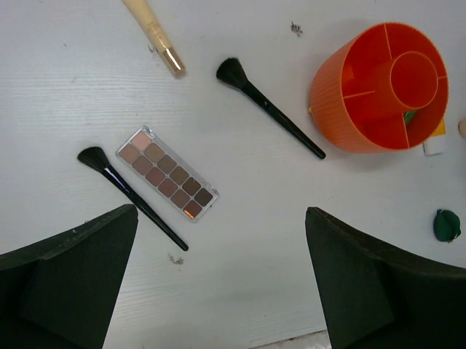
<question>Which border of the frame, left or right, lies nearest the eyeshadow palette?</question>
<answer>left</answer>
<question>With respect to the eyeshadow palette, does a leftward slide of the gripper in the camera image move it away from it or toward it?</question>
<answer>toward it</answer>
